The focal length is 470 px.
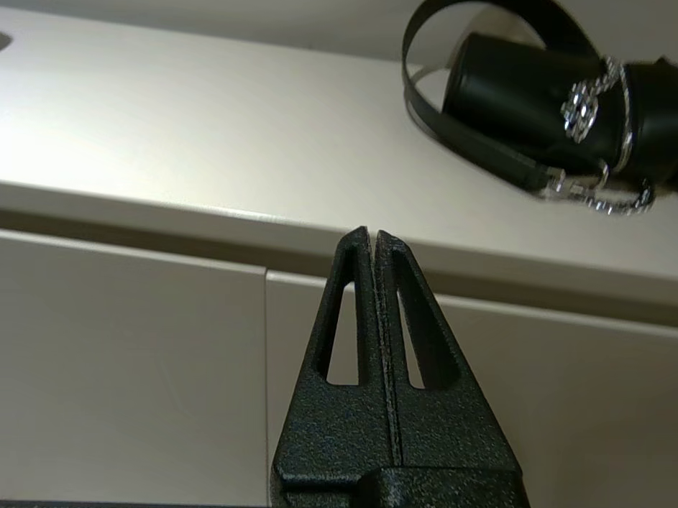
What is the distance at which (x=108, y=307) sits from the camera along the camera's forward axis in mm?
368

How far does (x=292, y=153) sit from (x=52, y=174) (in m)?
0.161

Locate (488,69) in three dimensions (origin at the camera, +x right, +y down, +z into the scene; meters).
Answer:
(0.114, -0.141, 0.356)

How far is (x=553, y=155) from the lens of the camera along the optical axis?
0.347 metres

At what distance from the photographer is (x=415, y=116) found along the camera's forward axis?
0.403 meters

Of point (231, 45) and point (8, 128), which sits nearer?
point (8, 128)

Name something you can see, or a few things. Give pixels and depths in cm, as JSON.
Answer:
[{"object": "black bag", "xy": [592, 118], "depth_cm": 33.9}]

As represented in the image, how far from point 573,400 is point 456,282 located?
17.4 centimetres

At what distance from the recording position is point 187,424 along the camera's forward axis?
49.5 cm

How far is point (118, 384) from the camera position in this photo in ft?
1.476

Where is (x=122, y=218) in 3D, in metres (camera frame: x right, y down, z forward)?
(-0.143, -0.024, 0.305)

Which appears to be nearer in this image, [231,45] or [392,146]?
[392,146]

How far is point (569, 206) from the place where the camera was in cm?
34.2

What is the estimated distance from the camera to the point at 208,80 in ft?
1.337

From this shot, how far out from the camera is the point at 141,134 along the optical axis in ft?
1.124

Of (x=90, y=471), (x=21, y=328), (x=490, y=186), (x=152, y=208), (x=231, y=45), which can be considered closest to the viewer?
(x=152, y=208)

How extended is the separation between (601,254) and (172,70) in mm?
376

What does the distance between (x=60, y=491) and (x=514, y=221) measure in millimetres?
754
